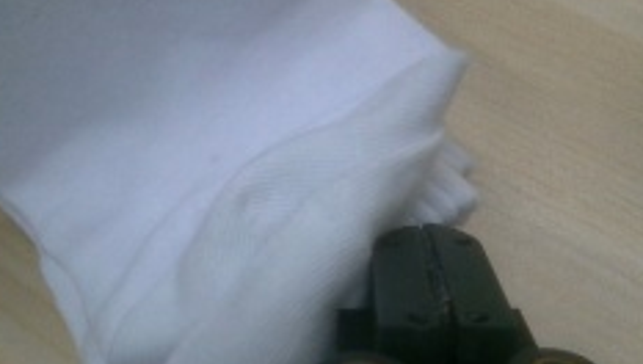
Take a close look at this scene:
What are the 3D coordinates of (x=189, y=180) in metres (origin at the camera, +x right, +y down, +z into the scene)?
(-0.022, 0.000, 0.101)

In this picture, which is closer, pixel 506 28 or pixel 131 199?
pixel 131 199

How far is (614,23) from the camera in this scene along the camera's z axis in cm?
13.1

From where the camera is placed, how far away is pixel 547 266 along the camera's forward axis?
11.8 centimetres

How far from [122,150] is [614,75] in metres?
0.101

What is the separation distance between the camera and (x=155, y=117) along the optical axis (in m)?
0.104

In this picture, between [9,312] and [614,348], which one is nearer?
[614,348]

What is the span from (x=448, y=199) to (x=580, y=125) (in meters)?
0.039

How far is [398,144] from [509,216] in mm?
44

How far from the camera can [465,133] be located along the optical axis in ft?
0.427

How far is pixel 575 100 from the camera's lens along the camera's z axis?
128mm

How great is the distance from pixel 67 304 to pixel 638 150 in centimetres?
12.1

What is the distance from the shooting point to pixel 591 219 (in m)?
0.119

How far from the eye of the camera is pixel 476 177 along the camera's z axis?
4.99 inches

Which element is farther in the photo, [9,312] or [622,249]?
[9,312]

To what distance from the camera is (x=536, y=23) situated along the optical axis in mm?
135

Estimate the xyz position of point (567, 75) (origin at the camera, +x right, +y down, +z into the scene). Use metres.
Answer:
(0.054, -0.023, 0.130)

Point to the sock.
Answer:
(125, 111)
